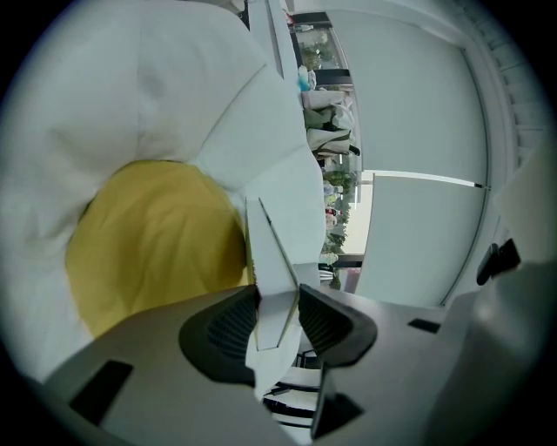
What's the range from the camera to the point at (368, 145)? Approx. 76 cm
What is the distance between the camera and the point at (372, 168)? Approx. 81 cm
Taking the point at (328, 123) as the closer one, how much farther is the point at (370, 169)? Approx. 19 cm
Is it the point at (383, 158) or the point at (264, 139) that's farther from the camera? The point at (383, 158)
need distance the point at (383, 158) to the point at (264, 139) Approx. 99 cm
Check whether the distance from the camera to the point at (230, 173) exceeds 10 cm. Yes
